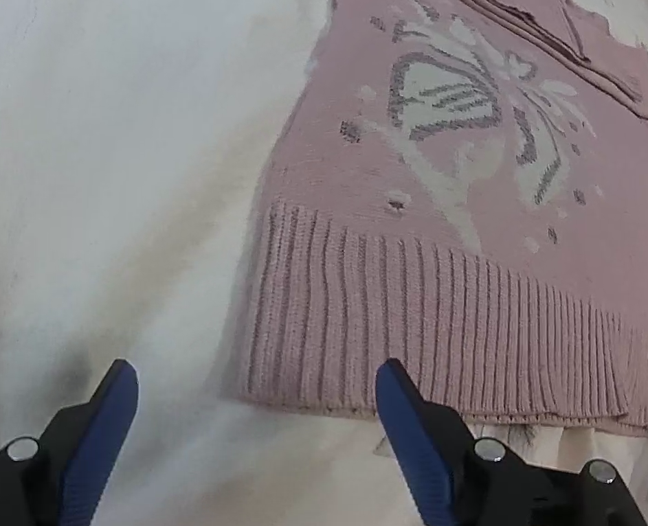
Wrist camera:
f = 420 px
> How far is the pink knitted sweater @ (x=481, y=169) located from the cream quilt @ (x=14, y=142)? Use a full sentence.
The real-world distance between the pink knitted sweater @ (x=481, y=169) and the cream quilt @ (x=14, y=142) is approximately 24.1 centimetres.
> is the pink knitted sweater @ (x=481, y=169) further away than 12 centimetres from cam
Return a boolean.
true
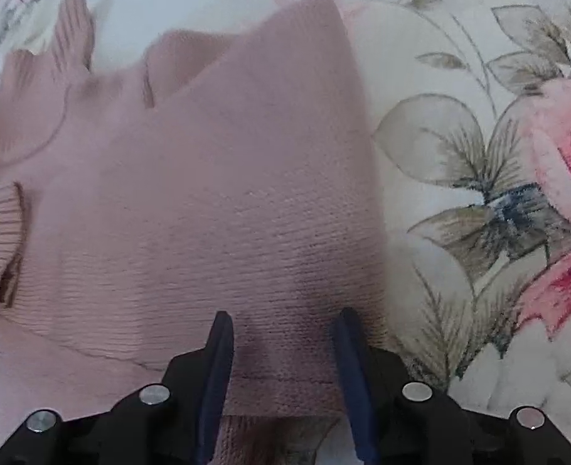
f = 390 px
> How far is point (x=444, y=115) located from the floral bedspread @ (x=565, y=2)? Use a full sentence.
The real-world distance between point (x=444, y=115) and the floral bedspread @ (x=565, y=2) is approximately 8.1 centimetres.
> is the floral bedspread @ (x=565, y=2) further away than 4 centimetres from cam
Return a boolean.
true
